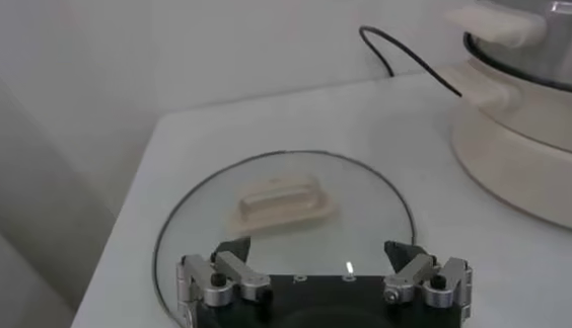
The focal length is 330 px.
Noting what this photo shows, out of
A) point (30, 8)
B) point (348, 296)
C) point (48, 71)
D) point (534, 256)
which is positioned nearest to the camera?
point (348, 296)

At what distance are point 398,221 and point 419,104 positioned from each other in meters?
0.274

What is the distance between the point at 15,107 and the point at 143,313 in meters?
0.505

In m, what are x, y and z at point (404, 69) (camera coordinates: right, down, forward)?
(0.233, -0.187, 0.647)

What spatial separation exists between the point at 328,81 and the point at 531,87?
39.5cm

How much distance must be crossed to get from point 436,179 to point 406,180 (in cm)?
3.6

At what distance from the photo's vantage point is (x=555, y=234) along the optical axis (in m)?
0.318

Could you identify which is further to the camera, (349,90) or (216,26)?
(349,90)

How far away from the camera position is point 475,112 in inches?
14.41

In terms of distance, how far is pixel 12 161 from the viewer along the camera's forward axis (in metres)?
0.659

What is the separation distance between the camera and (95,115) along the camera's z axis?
24.76 inches

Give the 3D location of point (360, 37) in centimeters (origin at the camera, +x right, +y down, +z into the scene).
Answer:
(13.5, -22.8, 59.7)

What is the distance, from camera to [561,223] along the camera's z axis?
1.030 feet

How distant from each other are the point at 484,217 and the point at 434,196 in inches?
2.18

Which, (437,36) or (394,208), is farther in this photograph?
(437,36)

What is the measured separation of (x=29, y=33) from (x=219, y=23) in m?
0.294

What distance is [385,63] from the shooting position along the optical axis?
631mm

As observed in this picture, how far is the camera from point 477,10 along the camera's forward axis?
299 millimetres

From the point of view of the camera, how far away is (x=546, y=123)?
0.287m

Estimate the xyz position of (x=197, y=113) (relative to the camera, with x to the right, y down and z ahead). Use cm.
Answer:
(-16.3, -9.2, 62.2)

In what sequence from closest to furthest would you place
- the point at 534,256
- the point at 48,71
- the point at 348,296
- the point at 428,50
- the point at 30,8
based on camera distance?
the point at 348,296 < the point at 534,256 < the point at 30,8 < the point at 48,71 < the point at 428,50

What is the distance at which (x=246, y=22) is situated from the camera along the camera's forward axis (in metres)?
0.564

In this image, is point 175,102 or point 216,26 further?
point 175,102
